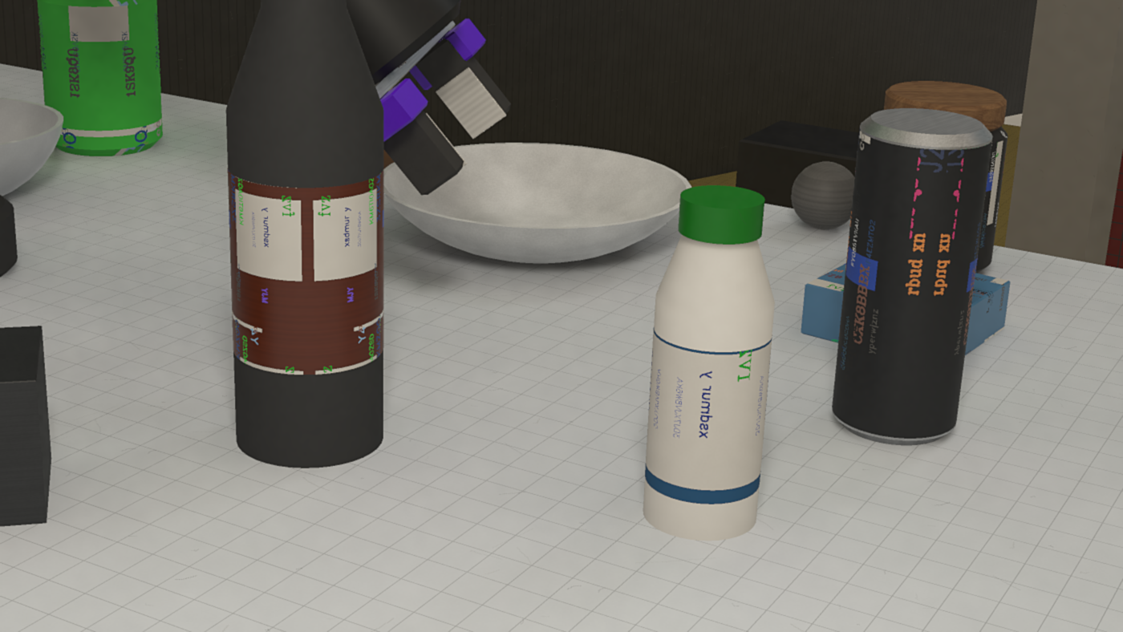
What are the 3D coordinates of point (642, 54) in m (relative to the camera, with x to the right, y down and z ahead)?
(0.204, -0.664, 4.323)

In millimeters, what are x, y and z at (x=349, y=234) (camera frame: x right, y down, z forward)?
(-81, -31, 649)

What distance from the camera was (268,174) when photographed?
2.084 feet

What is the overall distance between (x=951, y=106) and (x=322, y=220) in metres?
0.39

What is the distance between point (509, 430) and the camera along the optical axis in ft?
2.35

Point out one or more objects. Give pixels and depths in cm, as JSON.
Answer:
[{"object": "can", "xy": [910, 273], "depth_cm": 68.7}, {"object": "ball", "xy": [824, 195], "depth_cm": 98.3}]

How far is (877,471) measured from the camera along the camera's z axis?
692 mm

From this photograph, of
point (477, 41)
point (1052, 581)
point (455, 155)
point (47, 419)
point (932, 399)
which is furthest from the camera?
point (477, 41)

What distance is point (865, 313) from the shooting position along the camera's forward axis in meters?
0.70

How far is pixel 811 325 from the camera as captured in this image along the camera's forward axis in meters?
0.83

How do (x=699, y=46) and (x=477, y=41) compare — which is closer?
(x=477, y=41)

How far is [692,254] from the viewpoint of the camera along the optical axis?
23.73 inches

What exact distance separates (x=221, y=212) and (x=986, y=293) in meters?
0.44

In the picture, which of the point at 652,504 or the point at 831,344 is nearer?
the point at 652,504

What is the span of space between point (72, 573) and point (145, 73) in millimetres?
569

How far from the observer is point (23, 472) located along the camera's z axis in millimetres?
614

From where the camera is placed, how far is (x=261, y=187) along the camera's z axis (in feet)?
2.09

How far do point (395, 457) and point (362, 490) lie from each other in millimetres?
32
